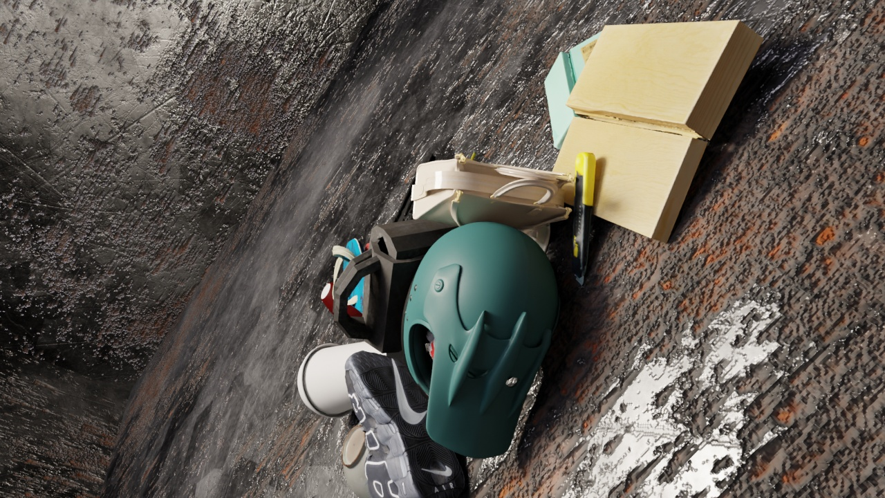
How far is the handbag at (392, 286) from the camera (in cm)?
92.5
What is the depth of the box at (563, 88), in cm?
99.8
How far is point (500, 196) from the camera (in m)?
0.780
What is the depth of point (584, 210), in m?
0.806
